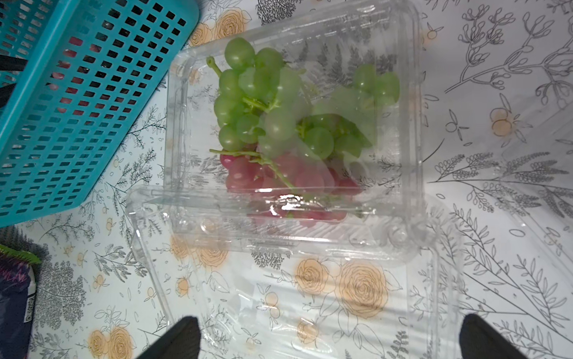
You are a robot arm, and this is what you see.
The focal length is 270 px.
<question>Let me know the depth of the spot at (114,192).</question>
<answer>35.1 centimetres</answer>
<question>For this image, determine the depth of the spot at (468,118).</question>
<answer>16.1 centimetres</answer>
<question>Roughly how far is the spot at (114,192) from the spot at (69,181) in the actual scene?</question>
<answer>4.2 centimetres</answer>
